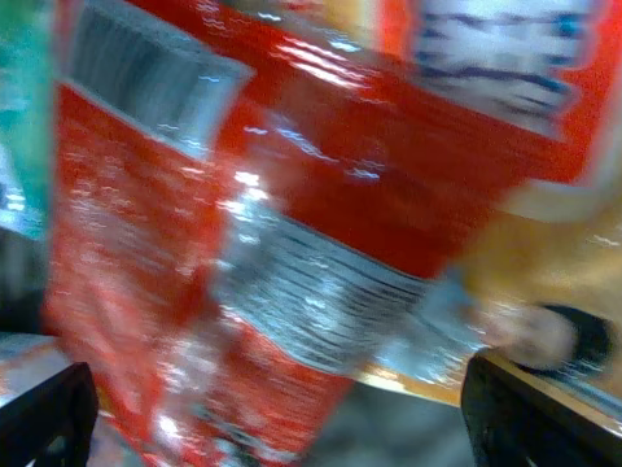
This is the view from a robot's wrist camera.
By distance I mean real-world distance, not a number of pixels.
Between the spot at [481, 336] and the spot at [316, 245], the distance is 4.4 cm.
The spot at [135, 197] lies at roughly 9.6 cm from the camera.
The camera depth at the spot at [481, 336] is 9.7 cm.
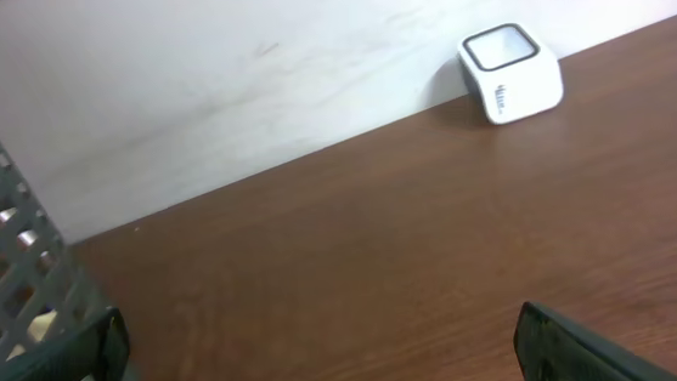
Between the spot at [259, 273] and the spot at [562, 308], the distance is 28.0 cm.
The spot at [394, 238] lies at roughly 39.3 cm from the camera.
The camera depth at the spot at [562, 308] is 27.1 cm.
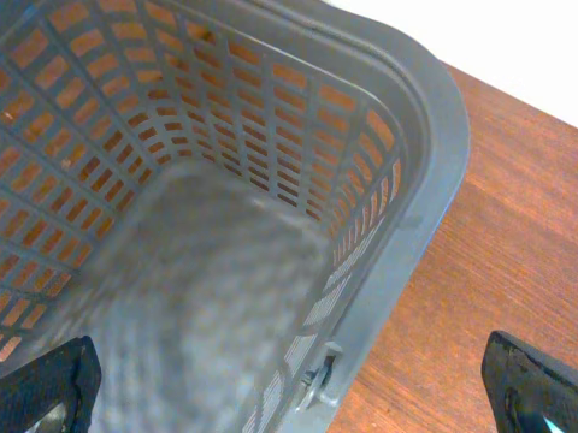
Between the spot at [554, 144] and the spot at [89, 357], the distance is 56.7 cm.
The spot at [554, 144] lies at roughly 49.0 cm from the camera.
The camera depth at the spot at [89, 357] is 9.5 cm.
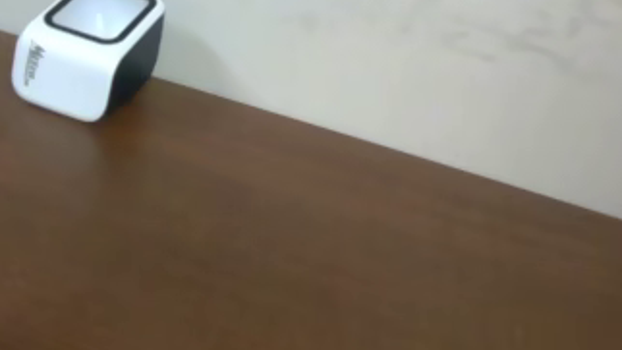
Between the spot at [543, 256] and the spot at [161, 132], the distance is 33.9 cm.
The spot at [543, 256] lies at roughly 53.0 cm from the camera.
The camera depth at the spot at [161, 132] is 53.9 cm.
